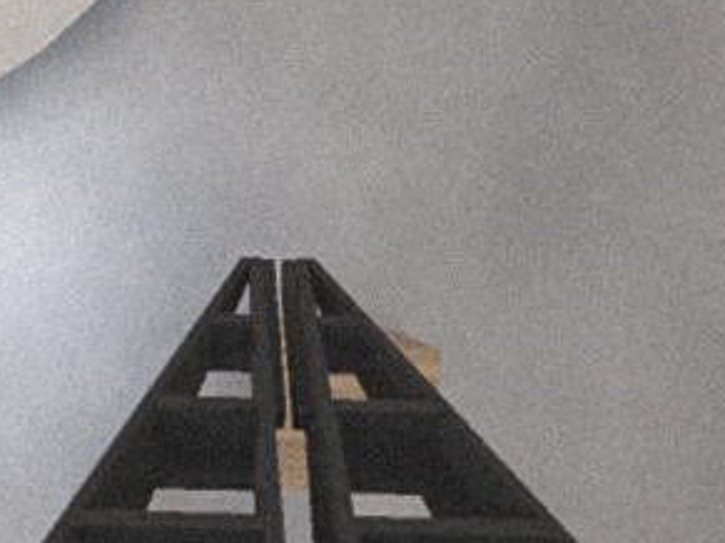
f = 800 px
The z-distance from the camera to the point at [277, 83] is 202 millimetres.
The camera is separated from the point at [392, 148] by 213 millimetres.
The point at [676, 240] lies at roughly 239 millimetres from the camera.
